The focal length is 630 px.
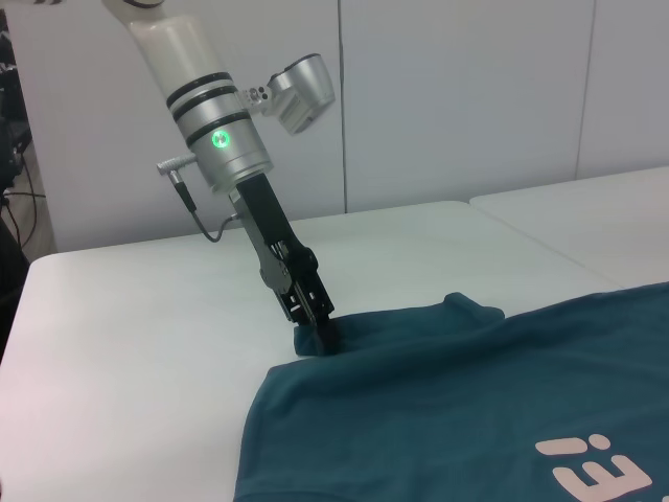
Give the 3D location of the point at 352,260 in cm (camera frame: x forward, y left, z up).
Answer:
(74.9, -1.5, -0.9)

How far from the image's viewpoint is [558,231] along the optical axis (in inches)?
31.87

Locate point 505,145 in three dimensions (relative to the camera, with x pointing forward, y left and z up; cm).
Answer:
(97.2, -25.2, 16.4)

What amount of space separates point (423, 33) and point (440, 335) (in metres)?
0.48

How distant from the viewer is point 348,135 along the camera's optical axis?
896 millimetres

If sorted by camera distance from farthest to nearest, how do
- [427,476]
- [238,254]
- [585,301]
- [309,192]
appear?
1. [309,192]
2. [238,254]
3. [585,301]
4. [427,476]

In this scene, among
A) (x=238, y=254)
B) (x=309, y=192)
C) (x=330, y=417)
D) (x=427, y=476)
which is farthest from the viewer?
(x=309, y=192)

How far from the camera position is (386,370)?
507 mm

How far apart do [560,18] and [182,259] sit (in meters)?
0.63

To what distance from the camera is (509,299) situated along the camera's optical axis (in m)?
0.64

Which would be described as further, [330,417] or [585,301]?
[585,301]

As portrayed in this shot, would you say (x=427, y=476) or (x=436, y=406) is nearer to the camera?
(x=427, y=476)

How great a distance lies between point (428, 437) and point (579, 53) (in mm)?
722

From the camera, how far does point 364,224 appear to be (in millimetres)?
869

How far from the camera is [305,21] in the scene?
827 mm

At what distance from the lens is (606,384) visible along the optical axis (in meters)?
0.49

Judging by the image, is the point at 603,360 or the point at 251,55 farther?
the point at 251,55

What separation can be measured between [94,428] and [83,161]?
441mm

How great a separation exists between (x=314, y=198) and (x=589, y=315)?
0.44 m

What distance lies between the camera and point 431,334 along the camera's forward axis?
579mm

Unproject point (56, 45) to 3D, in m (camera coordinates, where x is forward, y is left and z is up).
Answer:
(0.756, 0.335, 0.246)

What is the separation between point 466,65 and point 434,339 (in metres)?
0.51

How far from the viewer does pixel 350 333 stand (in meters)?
0.58
